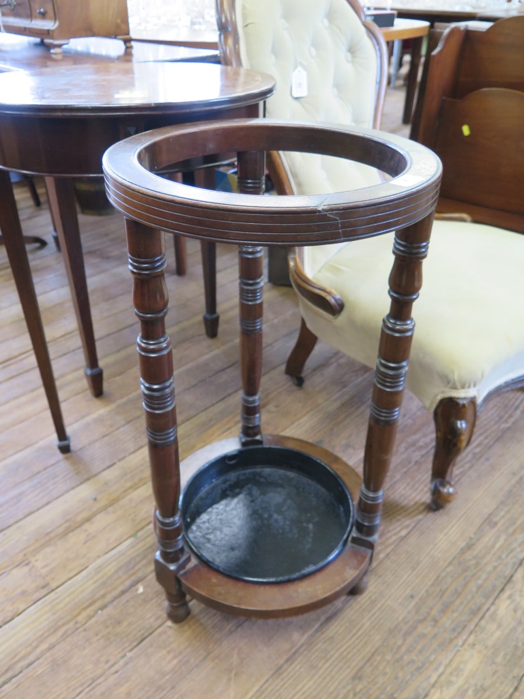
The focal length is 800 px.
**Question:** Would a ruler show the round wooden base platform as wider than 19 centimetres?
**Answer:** Yep.

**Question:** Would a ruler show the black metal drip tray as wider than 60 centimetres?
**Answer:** Nope.

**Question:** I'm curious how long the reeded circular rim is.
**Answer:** 35.5 centimetres end to end.

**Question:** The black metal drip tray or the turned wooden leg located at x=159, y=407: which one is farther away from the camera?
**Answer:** The black metal drip tray is the farther one.

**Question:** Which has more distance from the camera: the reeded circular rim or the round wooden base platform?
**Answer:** the round wooden base platform

